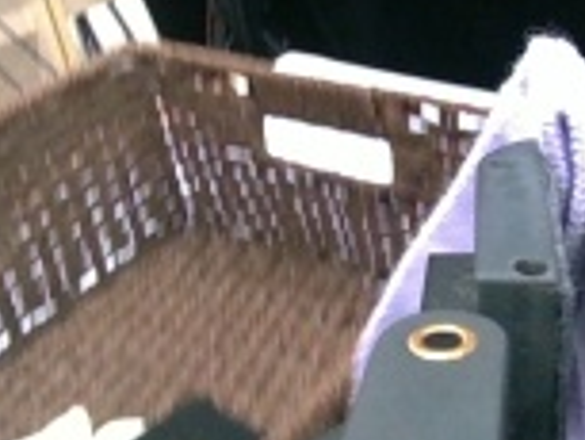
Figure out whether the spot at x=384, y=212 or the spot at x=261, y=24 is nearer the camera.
The spot at x=384, y=212

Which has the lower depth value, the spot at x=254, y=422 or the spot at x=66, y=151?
The spot at x=254, y=422

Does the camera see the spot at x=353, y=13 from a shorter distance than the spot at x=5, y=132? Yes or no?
No

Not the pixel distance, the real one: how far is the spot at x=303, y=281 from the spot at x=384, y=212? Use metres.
0.069m

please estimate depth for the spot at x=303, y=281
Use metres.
0.461m

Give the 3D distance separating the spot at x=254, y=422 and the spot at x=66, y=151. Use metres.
0.176m

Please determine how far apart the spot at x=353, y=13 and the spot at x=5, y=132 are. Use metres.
1.370m

